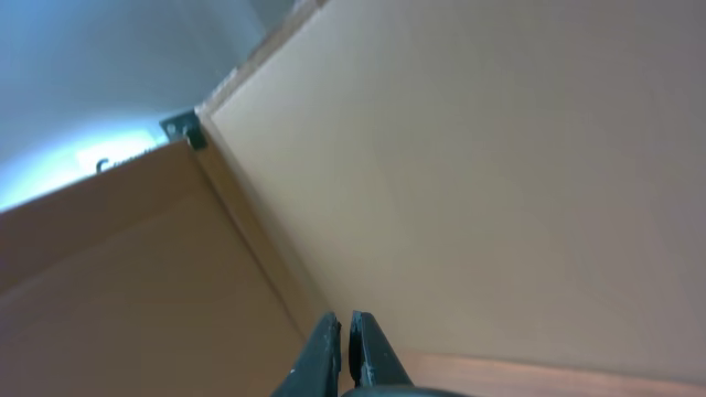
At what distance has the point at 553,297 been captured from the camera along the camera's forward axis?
0.589 m

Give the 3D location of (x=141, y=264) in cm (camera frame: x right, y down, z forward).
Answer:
(-45.6, 14.7, 78.1)

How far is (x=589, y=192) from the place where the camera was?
18.87 inches

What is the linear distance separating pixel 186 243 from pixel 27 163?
5.133ft

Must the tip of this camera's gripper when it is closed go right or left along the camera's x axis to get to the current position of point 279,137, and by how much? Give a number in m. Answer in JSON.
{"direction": "left", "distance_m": 0.159}

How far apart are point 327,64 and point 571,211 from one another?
0.461 metres

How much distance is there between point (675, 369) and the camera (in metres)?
0.523

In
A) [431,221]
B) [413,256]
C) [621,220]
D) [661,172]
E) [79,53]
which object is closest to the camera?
[661,172]

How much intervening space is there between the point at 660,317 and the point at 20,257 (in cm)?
106.7

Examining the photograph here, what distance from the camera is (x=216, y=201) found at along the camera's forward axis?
917mm

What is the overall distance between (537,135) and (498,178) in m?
0.089

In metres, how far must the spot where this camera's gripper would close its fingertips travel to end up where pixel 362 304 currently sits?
0.879

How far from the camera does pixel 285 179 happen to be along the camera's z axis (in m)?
0.881

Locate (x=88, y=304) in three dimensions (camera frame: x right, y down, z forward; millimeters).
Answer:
(-520, 215, 707)

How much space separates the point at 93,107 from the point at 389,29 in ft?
6.260

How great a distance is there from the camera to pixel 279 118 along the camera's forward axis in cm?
79.1

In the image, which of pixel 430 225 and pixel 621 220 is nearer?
pixel 621 220

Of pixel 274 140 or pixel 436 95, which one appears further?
pixel 274 140

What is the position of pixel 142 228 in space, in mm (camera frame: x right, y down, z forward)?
(-464, 71, 800)

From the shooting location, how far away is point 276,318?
37.08 inches

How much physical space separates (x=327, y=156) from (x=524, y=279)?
439 mm

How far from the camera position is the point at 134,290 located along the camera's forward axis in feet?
2.494

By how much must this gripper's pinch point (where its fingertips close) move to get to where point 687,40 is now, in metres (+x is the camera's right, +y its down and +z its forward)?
(0.339, -0.192, 0.261)

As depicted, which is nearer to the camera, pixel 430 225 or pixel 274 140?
pixel 430 225

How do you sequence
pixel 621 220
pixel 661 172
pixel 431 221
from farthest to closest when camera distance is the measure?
1. pixel 431 221
2. pixel 621 220
3. pixel 661 172

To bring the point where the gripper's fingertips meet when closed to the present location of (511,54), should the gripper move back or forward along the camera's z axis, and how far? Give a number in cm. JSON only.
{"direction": "forward", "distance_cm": 36.1}

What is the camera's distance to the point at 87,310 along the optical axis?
27.68 inches
